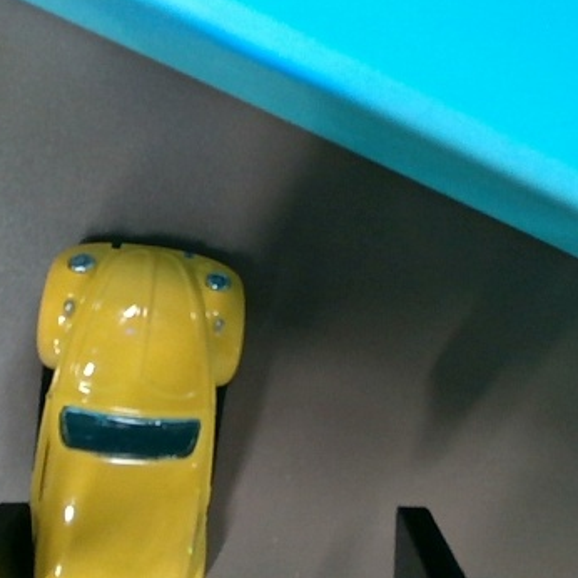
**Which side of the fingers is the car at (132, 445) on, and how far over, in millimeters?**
Left: 18 millimeters.

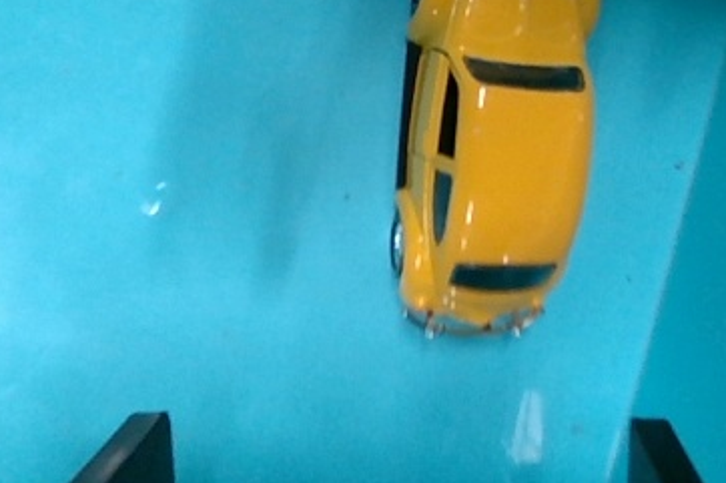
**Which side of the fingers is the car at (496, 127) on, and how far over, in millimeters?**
Right: 20 millimeters.

